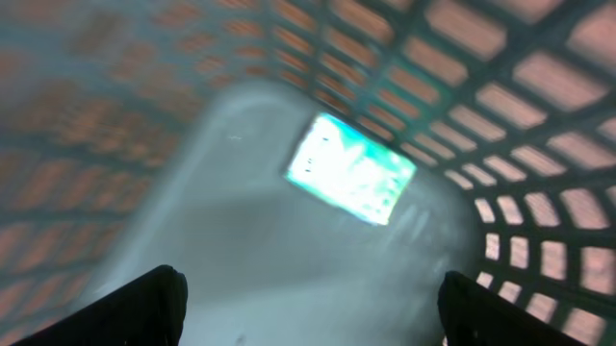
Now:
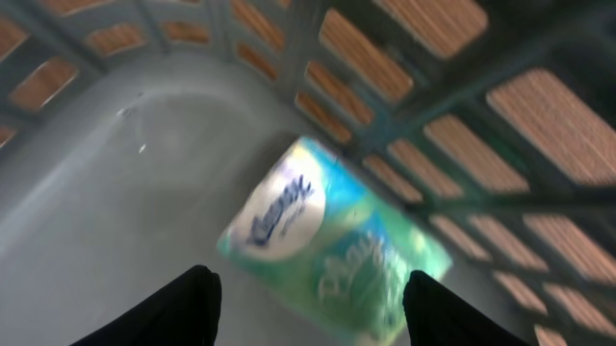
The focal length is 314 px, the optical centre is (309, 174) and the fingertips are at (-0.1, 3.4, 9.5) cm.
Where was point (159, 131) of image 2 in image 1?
[241, 127]
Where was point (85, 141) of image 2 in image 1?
[205, 142]
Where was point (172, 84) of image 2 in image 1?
[242, 98]
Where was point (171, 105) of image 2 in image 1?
[246, 112]
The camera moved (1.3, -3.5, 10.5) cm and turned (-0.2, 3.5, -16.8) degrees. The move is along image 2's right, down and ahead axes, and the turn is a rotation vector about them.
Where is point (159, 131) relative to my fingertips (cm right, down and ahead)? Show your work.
Same point in image 1: (241, 127)
Lens distortion: small
Corrected for the turn = (241, 127) rotated by (0.2, -3.5, 16.8) degrees = (238, 105)
Parallax in x = 238 − 159 = 79 px
Pixels from centre = 238 − 309 = -71 px
Depth = (focal length × move right − pixels from centre × move ahead) / parallax = (314 × 1.3 − (-71) × 10.5) / 79 = (408.2 − (-745.5)) / 79 = 1153.7 / 79 = 14.6 cm
Right of the camera = (x − centre x) × depth / focal length = (159 − 309) × 14.6 / 314 = -7.0 cm
Down from the camera = (y − centre y) × depth / focal length = (131 − 174) × 14.6 / 314 = -2.0 cm
From the fingertips = (right, down, depth) − fingertips = (-7.0, -2.0, 14.6) − (-0.1, 3.4, 9.5) = (-6.9, -5.4, 5.1) cm
Between the fingers? no
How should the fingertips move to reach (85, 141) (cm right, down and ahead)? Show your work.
Same point in image 1: (205, 142)
Lens distortion: small
Corrected for the turn = (205, 142) rotated by (0.2, -3.5, 16.8) degrees = (198, 108)
Parallax in x = 198 − 85 = 113 px
Pixels from centre = 198 − 309 = -111 px
Depth = (focal length × move right − pixels from centre × move ahead) / parallax = (314 × 1.3 − (-111) × 10.5) / 113 = (408.2 − (-1165.5)) / 113 = 1573.7 / 113 = 13.9 cm
Right of the camera = (x − centre x) × depth / focal length = (85 − 309) × 13.9 / 314 = -9.9 cm
Down from the camera = (y − centre y) × depth / focal length = (141 − 174) × 13.9 / 314 = -1.5 cm
From the fingertips = (right, down, depth) − fingertips = (-9.9, -1.5, 13.9) − (-0.1, 3.4, 9.5) = (-9.8, -4.9, 4.4) cm
Between the fingers? no
